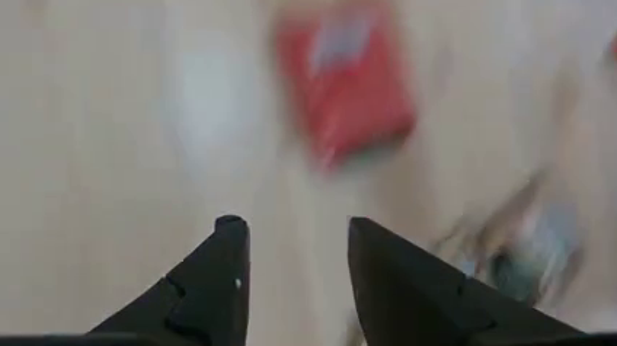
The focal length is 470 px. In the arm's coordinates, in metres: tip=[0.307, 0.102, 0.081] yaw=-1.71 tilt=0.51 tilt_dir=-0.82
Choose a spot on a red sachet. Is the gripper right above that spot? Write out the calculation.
Red sachet: pixel (345, 83)
Spot straight below the gripper: (202, 203)
Gap right in the image ≈ 0.069 m
Gap up in the image ≈ 0.056 m
Image right, in the arm's axes = (cos(yaw), sin(yaw)) = (cos(-1.71), sin(-1.71)) = (-0.139, -0.990)
Image up, in the arm's axes = (-sin(yaw), cos(yaw)) = (0.990, -0.139)
Move = gap right × image right + gap up × image up = 0.069 × (-0.139, -0.990) + 0.056 × (0.990, -0.139) = (0.046, -0.076) m
New position = tip + move = (0.307, 0.102) + (0.046, -0.076) = (0.353, 0.026) m
Length of the move = √(0.046² + (-0.076)²) = 0.089 m
Lined up (within 0.02 m)? 0.089 ≥ 0.02, so no
